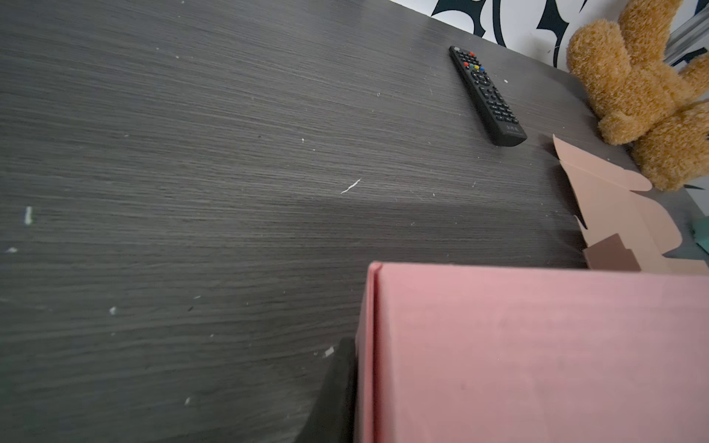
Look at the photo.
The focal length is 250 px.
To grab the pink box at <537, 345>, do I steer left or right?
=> right
